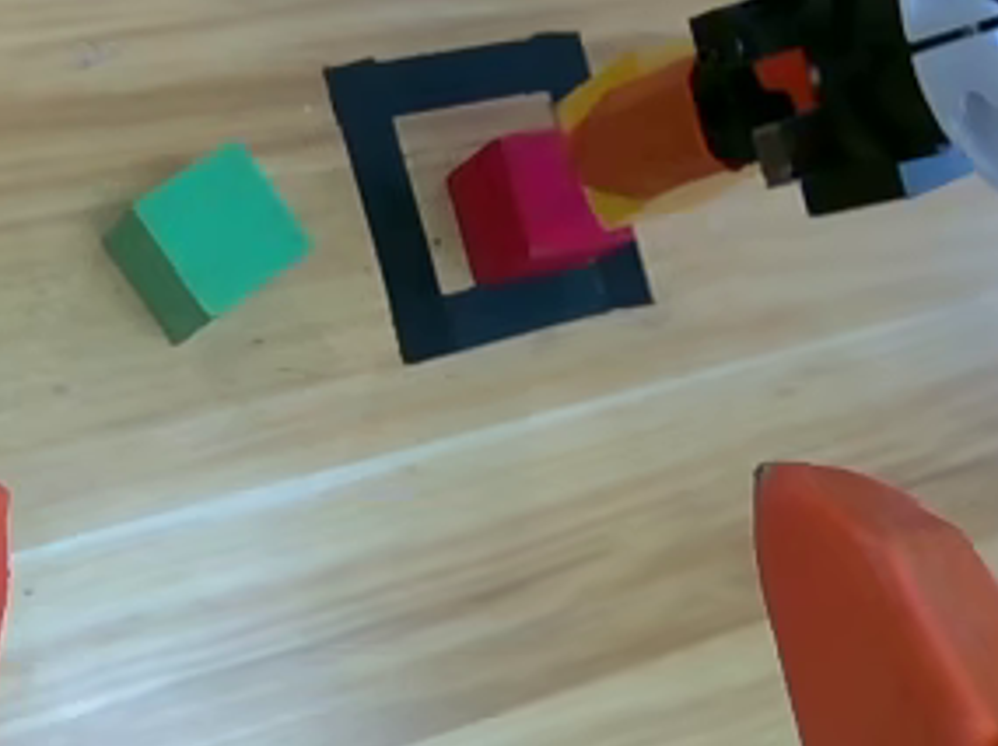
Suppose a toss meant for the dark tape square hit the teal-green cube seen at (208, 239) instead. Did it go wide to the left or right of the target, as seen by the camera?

left

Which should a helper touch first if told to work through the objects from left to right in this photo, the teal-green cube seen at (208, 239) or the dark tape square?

the teal-green cube

